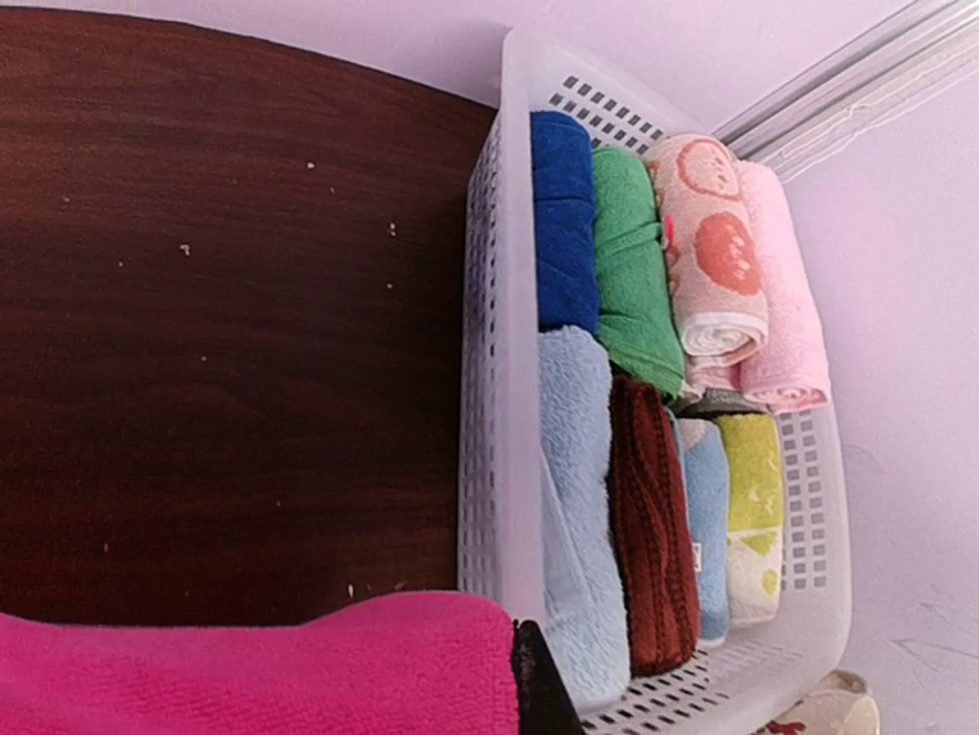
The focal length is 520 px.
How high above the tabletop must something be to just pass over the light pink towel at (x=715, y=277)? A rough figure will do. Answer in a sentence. It reaches 0.12 m.
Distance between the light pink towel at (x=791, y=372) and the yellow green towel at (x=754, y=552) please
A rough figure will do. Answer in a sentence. I'd say 0.11 m.
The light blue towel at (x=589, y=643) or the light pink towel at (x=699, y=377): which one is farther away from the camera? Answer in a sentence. The light pink towel is deeper.
